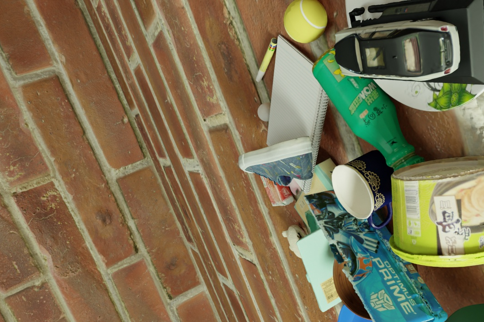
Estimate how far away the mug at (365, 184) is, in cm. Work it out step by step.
Edges: (375, 150), (375, 228)
Physical size parallel to the image plane ≈ 11.8 cm
Size in the image = 228 − 150 = 78 px
Focal length ≈ 420 px
Depth = focal length × physical size ÷ size in the image = 420 × 11.8 ÷ 78 = 63.5 cm
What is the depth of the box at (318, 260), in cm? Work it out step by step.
Edges: (309, 210), (336, 304)
Physical size parallel to the image plane ≈ 19.2 cm
Size in the image = √((336 − 309)² + (304 − 210)²) = 98 px
Depth = focal length × physical size ÷ size in the image = 420 × 19.2 ÷ 98 = 82.3 cm
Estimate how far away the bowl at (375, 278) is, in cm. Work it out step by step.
Edges: (356, 231), (414, 321)
Physical size parallel to the image plane ≈ 19.3 cm
Size in the image = √((414 − 356)² + (321 − 231)²) = 107 px
Depth = focal length × physical size ÷ size in the image = 420 × 19.3 ÷ 107 = 75.8 cm
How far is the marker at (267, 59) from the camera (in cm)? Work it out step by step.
Edges: (276, 38), (257, 82)
Physical size parallel to the image plane ≈ 9.5 cm
Size in the image = √((276 − 257)² + (82 − 38)²) = 48 px
Depth = focal length × physical size ÷ size in the image = 420 × 9.5 ÷ 48 = 83.1 cm
